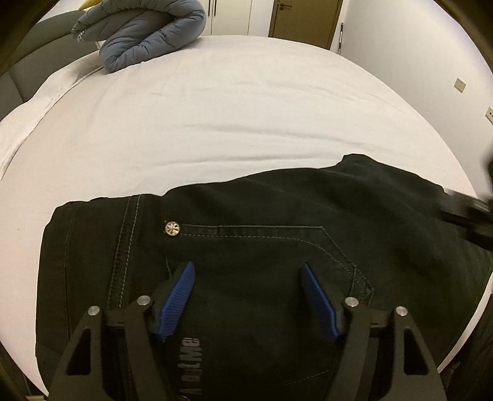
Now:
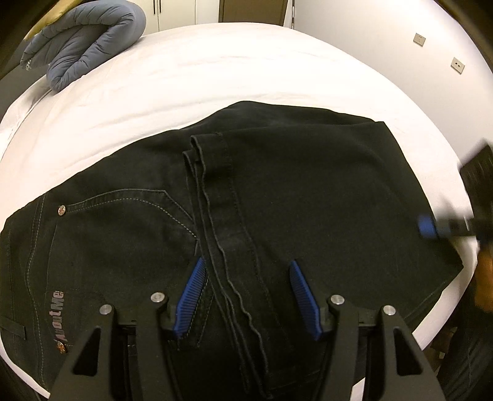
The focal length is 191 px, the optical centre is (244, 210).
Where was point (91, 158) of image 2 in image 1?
[198, 165]
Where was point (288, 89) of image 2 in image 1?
[375, 140]
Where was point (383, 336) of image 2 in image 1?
on the gripper
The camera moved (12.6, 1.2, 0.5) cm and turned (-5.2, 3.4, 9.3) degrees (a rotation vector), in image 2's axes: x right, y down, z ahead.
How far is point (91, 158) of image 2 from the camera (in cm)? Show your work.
Same point in image 1: (198, 165)
Lens distortion: too large to triangulate
Estimated depth ≈ 17.6 cm
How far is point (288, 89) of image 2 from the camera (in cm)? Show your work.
Same point in image 1: (375, 140)
Lens distortion: too large to triangulate
Estimated depth ≈ 26.6 cm
